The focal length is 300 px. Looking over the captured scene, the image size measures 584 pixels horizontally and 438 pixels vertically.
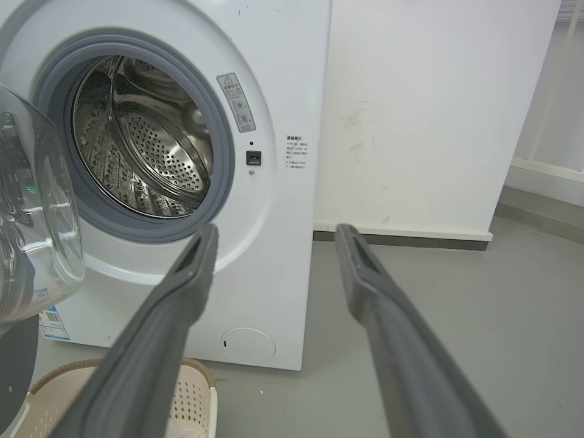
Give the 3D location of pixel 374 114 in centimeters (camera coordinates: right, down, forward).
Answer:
(25.6, -33.0, 96.7)

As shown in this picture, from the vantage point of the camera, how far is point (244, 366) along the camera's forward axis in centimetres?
67.7

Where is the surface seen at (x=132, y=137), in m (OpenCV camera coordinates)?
(-0.456, -0.232, 0.825)

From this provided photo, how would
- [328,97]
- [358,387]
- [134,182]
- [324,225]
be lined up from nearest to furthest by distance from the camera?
[358,387]
[134,182]
[328,97]
[324,225]

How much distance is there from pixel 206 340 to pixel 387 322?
622 mm

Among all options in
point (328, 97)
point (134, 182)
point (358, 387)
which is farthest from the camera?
point (328, 97)

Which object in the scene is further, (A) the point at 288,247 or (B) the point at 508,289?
(B) the point at 508,289

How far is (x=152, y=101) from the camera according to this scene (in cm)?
78.1

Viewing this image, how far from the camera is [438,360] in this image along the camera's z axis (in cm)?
6.7

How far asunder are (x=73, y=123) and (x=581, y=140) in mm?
1793

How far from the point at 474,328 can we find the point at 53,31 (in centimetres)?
107.2

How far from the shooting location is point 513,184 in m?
1.510

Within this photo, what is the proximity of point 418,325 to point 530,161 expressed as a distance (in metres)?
1.722

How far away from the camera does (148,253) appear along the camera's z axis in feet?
1.783

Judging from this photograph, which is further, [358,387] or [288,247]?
[358,387]

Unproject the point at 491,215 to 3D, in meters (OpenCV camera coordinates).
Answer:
(0.695, -0.014, 1.097)

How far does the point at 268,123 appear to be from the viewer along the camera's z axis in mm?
424

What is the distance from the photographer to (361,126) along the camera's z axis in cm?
98.7

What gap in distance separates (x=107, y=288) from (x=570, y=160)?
1800 millimetres

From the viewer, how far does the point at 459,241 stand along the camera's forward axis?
1150 millimetres

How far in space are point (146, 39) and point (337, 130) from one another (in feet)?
2.290

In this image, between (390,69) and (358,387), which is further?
(390,69)

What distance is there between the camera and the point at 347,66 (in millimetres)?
907
